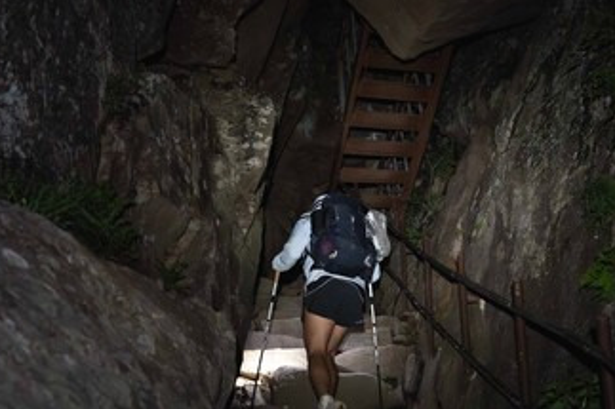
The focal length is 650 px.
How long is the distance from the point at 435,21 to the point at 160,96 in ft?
11.2

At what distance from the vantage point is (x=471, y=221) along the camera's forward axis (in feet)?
24.0

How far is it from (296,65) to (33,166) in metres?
7.19

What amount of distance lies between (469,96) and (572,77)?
2.78 metres

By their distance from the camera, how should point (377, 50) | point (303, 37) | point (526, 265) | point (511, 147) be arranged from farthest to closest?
point (303, 37) > point (377, 50) > point (511, 147) > point (526, 265)

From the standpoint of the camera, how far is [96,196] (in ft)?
14.8

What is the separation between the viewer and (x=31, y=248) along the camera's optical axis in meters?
3.21

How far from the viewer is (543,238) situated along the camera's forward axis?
5484 millimetres

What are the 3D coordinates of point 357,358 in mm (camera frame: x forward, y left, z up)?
(8219, -638, -1981)

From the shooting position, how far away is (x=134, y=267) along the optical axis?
15.3 feet

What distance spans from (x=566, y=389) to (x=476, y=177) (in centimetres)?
382

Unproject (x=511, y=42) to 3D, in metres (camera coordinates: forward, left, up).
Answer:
(8.02, -2.51, 1.98)

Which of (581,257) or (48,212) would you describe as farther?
(581,257)

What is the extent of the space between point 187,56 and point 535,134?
14.8ft

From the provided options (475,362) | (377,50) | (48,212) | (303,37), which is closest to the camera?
(48,212)

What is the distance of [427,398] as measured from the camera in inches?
269

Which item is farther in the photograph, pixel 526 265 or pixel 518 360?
pixel 526 265

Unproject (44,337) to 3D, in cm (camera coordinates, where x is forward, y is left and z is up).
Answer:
(279, 111, -57)

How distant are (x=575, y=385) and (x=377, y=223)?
3.32 metres

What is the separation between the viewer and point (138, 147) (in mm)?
5992

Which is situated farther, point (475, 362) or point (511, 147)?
point (511, 147)

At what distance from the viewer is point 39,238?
331cm

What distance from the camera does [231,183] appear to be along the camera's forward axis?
8235 millimetres
